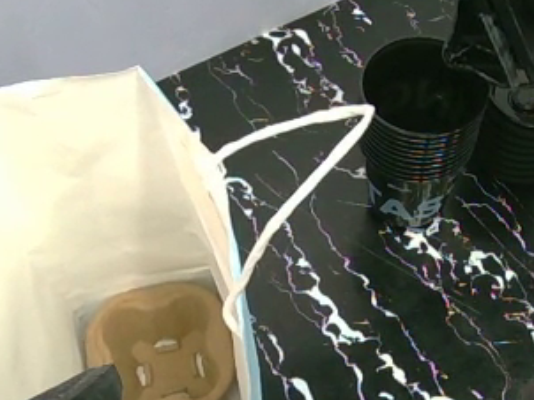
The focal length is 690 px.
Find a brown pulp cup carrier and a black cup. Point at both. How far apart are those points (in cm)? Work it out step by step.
Brown pulp cup carrier: at (165, 338), depth ≈ 54.1 cm
Black cup: at (418, 146), depth ≈ 47.4 cm
Offset across the image ≈ 23.4 cm
Depth offset = 54.1 - 47.4 = 6.7 cm
Distance = sqrt(offset across the image^2 + depth offset^2) = sqrt(23.4^2 + 6.7^2) = 24.3 cm
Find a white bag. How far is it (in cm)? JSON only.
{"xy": [52, 197], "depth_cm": 39.2}
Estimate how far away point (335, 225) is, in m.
0.595
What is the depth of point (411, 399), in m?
0.530
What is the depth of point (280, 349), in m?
0.548
